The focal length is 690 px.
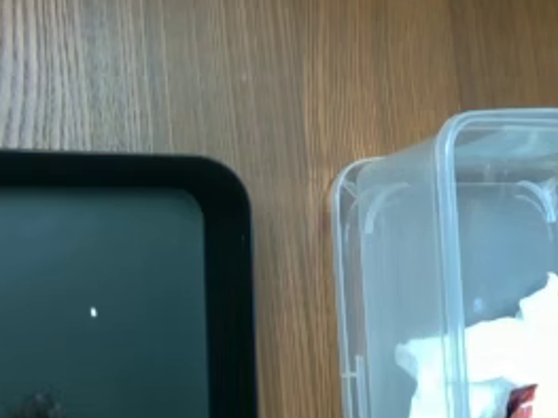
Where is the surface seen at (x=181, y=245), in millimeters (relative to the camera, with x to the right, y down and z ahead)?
(-46, 17, 351)

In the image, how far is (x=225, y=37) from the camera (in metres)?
0.374

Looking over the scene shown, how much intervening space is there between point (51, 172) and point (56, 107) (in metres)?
0.033

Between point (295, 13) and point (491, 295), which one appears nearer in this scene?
point (295, 13)

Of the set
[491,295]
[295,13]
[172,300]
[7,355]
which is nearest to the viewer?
[7,355]

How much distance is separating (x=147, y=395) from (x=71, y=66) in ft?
0.516

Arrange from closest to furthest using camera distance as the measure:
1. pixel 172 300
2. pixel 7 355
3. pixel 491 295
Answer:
1. pixel 7 355
2. pixel 172 300
3. pixel 491 295

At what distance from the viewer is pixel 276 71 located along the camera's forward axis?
1.259ft

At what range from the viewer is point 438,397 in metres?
0.310

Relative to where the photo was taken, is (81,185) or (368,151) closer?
(81,185)

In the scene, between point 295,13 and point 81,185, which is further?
point 295,13

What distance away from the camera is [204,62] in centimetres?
36.8

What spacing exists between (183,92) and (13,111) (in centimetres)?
7.7

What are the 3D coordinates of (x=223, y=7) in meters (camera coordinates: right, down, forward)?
(-0.028, -0.107, 0.375)

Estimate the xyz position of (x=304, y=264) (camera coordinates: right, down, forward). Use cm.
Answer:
(1.5, 3.0, 37.8)

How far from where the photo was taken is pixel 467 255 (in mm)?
421

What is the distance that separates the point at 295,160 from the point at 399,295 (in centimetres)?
9.3

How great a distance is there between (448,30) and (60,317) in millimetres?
282

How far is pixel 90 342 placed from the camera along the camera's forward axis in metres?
0.330

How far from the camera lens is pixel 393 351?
0.371 metres

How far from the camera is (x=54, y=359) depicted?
32.4 cm

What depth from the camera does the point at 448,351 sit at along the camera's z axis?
0.965 feet

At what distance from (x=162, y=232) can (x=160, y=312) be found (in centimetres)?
3.8
